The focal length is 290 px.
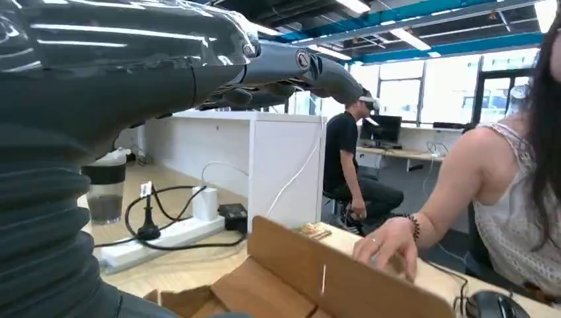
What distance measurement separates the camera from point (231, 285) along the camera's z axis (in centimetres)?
27.5

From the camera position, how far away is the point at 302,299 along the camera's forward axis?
249 millimetres

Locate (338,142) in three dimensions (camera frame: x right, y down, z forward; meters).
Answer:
(0.313, -0.136, 1.759)

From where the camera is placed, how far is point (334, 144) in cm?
178.1

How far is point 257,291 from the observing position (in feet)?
0.864

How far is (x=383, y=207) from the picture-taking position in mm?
1760

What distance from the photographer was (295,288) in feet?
0.844

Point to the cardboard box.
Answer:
(311, 277)

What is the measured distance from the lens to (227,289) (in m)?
0.271

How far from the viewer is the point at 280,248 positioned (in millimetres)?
268
